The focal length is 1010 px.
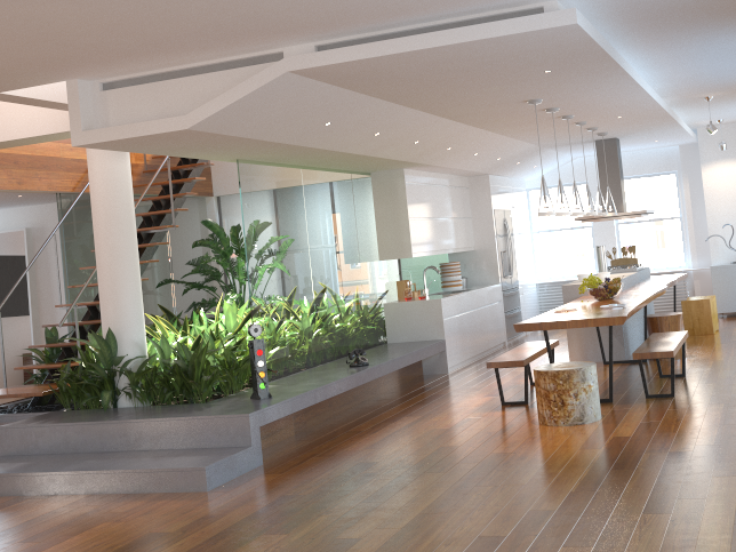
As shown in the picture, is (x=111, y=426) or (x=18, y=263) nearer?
(x=111, y=426)

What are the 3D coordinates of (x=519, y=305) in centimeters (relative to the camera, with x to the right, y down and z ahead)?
(212, 42, 1412)

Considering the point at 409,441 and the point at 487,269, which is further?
the point at 487,269

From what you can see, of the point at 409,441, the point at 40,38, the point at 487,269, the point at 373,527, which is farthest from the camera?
the point at 487,269

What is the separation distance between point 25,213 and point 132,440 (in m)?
5.92

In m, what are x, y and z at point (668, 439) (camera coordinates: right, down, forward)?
(1.91, 1.04, 6.41)

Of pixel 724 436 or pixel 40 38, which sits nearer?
pixel 40 38

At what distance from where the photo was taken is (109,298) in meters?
8.13

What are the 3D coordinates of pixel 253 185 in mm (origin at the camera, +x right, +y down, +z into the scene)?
(-979, -775, 8723)

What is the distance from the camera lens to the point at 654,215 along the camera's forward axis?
49.7 feet

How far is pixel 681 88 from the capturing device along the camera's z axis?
32.4 feet

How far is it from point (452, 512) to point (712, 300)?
7976 mm

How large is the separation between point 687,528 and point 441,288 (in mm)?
8396

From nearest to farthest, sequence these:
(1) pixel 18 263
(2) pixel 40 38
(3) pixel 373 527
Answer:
(3) pixel 373 527 < (2) pixel 40 38 < (1) pixel 18 263

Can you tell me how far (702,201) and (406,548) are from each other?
11.2 metres

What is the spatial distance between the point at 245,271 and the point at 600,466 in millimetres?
6418

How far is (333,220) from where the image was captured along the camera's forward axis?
10.2m

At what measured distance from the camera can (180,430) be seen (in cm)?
721

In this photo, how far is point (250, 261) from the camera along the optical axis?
8.59 m

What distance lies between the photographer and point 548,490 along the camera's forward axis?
5.48 metres

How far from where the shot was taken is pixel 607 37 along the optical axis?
690cm

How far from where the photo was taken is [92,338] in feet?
27.4

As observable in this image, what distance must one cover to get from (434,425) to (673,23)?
3472 mm
